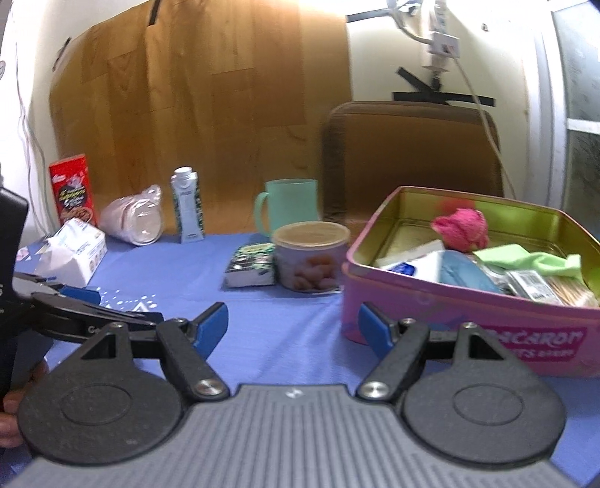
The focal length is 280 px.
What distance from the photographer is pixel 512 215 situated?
34.7cm

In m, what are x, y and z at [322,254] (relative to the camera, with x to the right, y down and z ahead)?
(0.031, 0.013, 0.276)

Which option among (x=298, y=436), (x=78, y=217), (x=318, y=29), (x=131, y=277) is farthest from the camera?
(x=78, y=217)

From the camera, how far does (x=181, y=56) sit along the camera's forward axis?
44.3 centimetres

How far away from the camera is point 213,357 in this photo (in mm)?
202

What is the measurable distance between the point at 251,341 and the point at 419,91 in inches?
19.39

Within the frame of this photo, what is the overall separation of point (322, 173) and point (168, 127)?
1.077 ft

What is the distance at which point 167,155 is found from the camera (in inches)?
20.79

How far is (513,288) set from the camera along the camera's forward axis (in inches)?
7.95

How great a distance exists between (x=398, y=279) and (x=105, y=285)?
34.9 cm

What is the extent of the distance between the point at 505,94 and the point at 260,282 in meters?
0.60

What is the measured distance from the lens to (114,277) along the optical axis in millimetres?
334

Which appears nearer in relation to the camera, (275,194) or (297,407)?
(297,407)

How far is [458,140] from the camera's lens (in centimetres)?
42.1

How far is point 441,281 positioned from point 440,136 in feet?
1.10

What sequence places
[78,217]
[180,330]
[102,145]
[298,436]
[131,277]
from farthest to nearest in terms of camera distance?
1. [102,145]
2. [78,217]
3. [131,277]
4. [180,330]
5. [298,436]

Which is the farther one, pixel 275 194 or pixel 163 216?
pixel 163 216

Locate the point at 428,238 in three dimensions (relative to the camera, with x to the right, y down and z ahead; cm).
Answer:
(20.5, -0.3, 38.4)

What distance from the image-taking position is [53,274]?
0.903ft

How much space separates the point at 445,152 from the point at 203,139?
45.8 centimetres

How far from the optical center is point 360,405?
0.05 meters

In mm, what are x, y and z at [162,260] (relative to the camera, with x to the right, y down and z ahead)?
(-195, 30, 392)

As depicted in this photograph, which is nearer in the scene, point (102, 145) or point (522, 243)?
point (522, 243)
